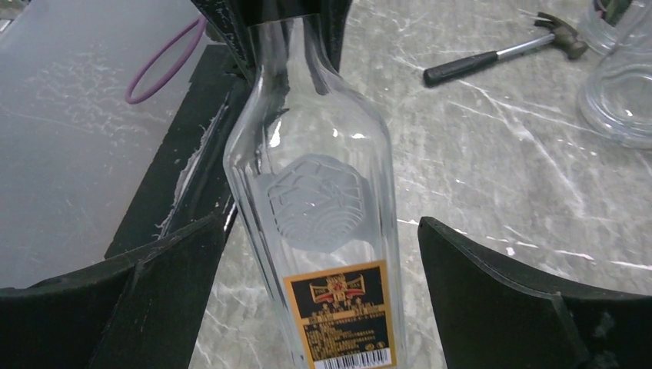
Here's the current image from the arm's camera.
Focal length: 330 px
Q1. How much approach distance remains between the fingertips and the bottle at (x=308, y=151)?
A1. It's 10 mm.

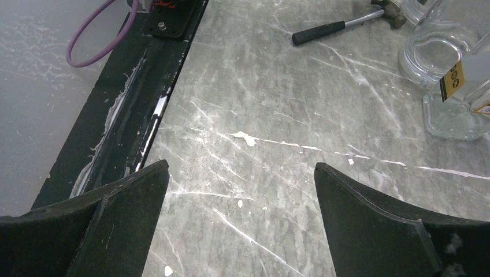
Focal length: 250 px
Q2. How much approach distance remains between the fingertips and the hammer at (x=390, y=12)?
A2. It's 304 mm.

